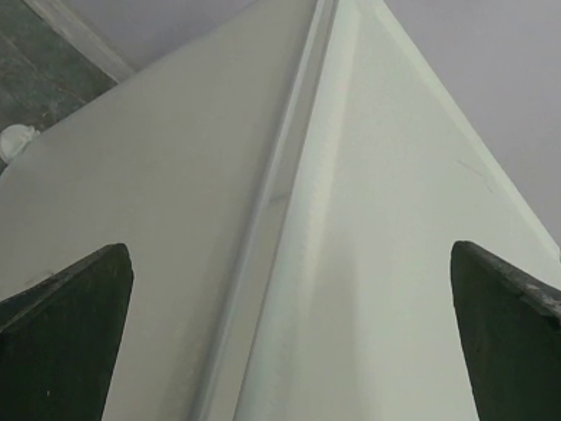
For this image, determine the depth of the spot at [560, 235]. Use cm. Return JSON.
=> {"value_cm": 63.0}
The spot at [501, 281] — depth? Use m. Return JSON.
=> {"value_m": 0.111}
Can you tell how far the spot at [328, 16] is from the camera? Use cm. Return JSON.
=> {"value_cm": 23.4}
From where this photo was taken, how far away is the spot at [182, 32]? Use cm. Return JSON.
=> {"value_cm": 50.0}
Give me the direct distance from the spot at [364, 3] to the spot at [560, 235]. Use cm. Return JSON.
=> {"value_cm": 48.0}
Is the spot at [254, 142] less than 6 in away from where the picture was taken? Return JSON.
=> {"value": false}
